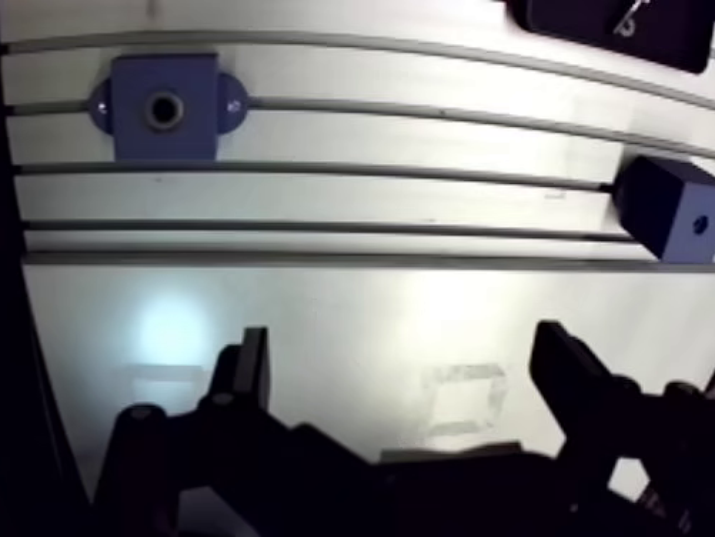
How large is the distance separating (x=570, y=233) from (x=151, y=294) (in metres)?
0.381

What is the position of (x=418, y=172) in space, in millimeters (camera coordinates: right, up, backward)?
(50, 78, -441)

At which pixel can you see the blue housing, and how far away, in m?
(164,106), 0.354 m

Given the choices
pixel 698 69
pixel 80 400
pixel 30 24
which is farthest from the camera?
pixel 80 400

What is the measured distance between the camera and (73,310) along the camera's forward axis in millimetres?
429

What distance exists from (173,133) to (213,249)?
11.1 cm

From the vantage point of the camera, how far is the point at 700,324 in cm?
56.5

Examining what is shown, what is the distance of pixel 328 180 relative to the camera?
1.393 ft

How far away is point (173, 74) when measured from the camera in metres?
0.343

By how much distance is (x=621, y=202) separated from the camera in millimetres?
467

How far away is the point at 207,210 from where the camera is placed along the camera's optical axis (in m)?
0.420

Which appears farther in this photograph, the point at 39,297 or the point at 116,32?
the point at 39,297

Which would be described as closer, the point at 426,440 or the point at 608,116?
the point at 608,116

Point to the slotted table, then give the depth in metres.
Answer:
(318, 307), 0.468 metres

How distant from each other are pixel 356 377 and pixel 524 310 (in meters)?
0.173

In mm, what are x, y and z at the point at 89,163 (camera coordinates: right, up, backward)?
(-210, 84, -389)

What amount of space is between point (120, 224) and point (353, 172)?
0.637 ft

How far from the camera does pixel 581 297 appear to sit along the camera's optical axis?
1.680 feet

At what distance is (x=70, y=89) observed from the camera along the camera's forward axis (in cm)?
35.3
